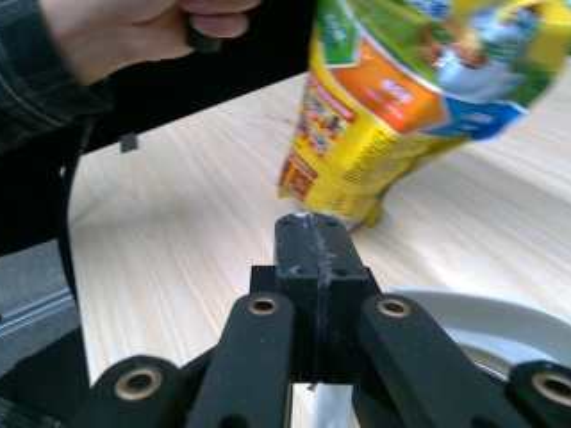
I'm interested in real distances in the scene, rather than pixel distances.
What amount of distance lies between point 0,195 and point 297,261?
1.19 metres

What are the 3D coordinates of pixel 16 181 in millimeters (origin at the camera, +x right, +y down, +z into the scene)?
(-716, -88, 994)

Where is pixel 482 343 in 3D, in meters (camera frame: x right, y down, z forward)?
(0.110, 0.073, 0.222)

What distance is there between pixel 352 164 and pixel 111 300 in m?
0.20

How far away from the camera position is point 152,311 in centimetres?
27.2

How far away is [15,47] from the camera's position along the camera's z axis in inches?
9.91

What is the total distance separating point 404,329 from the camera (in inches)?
2.61

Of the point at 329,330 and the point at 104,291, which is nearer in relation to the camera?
the point at 329,330

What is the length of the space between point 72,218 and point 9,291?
1109 mm

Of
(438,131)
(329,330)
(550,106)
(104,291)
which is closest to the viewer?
(329,330)

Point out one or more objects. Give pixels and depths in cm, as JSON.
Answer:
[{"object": "pouch", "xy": [389, 116], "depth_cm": 20.4}]

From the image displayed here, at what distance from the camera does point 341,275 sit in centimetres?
8.2

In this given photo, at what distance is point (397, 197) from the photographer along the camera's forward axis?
32.8 cm

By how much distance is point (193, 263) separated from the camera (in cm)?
30.3

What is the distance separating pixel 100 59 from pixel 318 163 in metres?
0.17

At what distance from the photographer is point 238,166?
402 millimetres

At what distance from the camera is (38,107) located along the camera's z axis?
279 millimetres

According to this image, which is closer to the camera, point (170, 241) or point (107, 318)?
point (107, 318)
